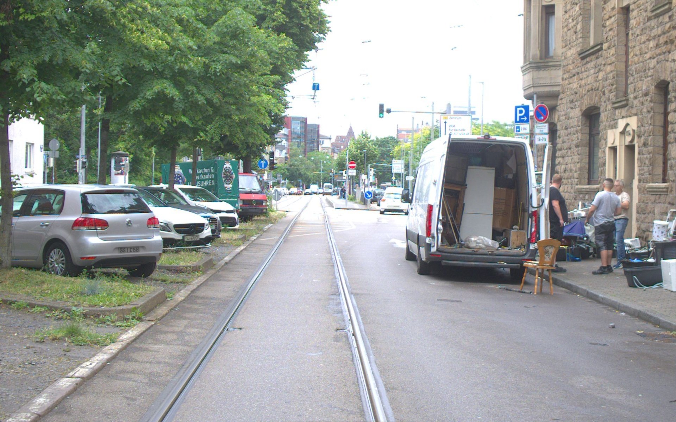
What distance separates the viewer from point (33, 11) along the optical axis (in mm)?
15115

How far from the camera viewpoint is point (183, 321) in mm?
13633

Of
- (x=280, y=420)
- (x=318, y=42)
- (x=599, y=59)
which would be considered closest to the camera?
(x=280, y=420)

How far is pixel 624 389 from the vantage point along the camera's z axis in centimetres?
992

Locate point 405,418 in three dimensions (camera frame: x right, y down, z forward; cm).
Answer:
(47, 144, 826)

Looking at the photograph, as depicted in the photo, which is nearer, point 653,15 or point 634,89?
point 653,15

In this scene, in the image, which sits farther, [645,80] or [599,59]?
[599,59]

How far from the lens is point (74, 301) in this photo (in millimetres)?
13668

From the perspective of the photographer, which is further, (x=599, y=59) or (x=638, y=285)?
(x=599, y=59)

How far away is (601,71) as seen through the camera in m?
30.4

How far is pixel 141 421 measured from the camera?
8013 mm

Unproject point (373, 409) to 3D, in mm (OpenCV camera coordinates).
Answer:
(265, 1422, 8503)

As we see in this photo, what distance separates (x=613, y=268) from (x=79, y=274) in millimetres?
10155

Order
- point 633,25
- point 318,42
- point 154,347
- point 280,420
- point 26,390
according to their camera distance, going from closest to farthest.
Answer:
point 280,420 → point 26,390 → point 154,347 → point 633,25 → point 318,42

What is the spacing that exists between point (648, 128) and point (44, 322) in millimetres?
15714

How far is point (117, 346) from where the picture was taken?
11.0 metres

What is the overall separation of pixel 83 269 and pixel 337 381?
9.21 m

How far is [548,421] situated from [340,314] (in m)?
6.50

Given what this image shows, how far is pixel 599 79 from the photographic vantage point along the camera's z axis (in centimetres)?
3049

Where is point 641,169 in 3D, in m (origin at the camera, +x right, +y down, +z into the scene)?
(6.66, -0.81, 26.32)

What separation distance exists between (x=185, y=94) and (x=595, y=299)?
7.65 meters

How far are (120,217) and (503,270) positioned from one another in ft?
22.4

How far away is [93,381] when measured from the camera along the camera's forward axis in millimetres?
9226
